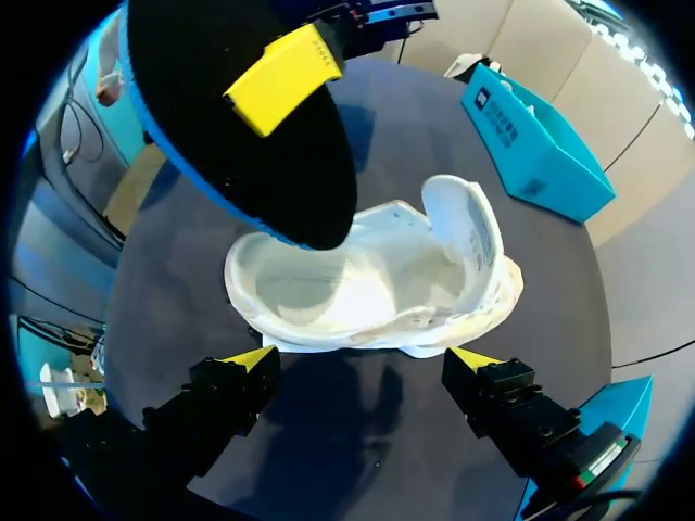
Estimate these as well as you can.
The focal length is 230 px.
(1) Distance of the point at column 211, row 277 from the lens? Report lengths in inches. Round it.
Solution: 9
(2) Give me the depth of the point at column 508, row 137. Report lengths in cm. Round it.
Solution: 31
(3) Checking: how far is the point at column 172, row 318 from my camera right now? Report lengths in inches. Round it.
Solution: 8
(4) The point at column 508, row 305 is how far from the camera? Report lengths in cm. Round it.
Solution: 20
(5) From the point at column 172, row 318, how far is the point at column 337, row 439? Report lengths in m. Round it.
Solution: 0.23
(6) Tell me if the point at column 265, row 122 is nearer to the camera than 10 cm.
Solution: yes
